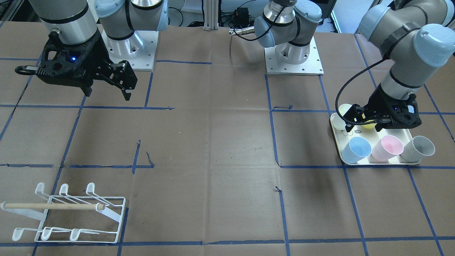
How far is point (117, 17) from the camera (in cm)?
91.3
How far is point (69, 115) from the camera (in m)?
0.928
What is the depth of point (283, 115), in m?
0.980
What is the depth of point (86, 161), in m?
0.840
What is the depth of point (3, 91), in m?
0.967
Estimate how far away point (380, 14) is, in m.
0.550
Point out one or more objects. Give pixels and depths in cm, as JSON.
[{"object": "grey plastic cup", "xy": [419, 146], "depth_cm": 88.1}, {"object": "aluminium frame post", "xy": [210, 7], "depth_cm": 108.8}]
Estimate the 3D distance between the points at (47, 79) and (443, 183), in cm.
117.5
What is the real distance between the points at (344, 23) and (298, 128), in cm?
213.0
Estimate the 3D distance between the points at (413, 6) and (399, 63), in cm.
15.6
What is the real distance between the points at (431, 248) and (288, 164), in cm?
48.8
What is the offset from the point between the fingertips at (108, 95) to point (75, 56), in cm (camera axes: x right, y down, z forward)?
1.1, -4.7, -14.5
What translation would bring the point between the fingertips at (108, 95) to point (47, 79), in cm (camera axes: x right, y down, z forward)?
-1.8, -0.2, -17.3
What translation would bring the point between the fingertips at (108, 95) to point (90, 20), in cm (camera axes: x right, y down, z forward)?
5.0, -9.9, -16.9
